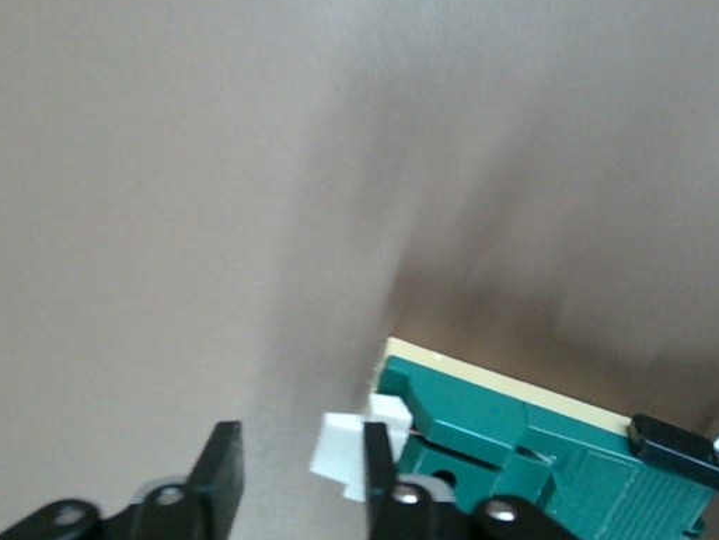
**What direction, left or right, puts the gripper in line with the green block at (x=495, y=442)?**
right

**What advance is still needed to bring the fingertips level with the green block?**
~0.5 centimeters

